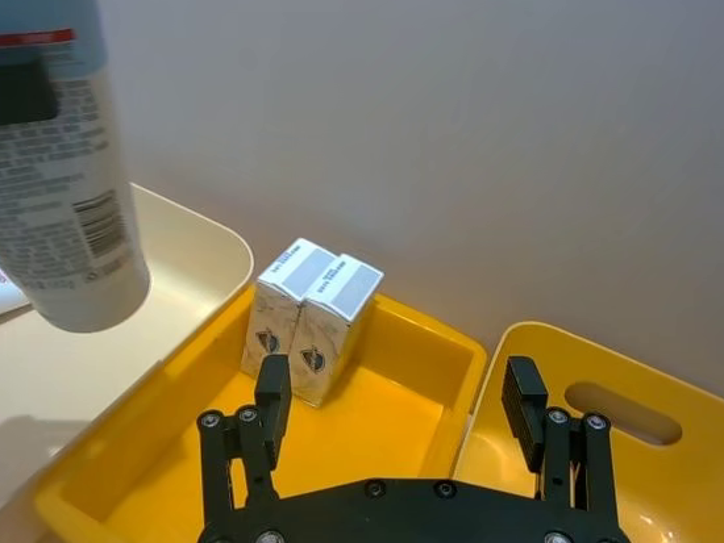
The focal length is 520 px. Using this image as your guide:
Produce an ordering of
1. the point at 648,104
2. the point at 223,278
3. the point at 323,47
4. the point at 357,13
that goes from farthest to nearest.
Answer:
the point at 223,278 → the point at 323,47 → the point at 357,13 → the point at 648,104

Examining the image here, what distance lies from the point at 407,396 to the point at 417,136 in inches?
8.35

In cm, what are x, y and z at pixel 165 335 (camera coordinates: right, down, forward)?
(-16.2, 5.3, 42.6)

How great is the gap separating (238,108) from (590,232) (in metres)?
0.265

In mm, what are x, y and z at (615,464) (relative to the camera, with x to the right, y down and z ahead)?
(189, 145, 383)

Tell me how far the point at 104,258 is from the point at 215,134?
24.8cm

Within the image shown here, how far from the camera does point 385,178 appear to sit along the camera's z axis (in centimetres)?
36.6

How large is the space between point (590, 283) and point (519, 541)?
262 mm

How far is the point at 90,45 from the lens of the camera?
141mm

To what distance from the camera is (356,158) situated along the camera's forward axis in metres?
0.368

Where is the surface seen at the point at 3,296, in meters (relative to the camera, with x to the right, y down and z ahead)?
(-0.274, 0.019, 0.394)

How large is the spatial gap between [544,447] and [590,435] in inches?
0.50

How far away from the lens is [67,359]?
0.389 metres

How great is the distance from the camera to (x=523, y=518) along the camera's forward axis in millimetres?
113

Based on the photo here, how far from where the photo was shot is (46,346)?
1.293ft

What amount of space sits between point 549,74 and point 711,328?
0.609ft

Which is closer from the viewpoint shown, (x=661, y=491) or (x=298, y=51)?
(x=298, y=51)

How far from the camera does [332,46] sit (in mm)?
334

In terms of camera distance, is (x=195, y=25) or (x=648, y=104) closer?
(x=648, y=104)

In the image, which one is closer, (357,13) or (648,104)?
(648,104)

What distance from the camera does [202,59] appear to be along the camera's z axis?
38.4cm

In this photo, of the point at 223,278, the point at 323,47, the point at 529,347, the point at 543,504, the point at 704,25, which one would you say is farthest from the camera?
the point at 223,278

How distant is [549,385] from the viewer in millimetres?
373
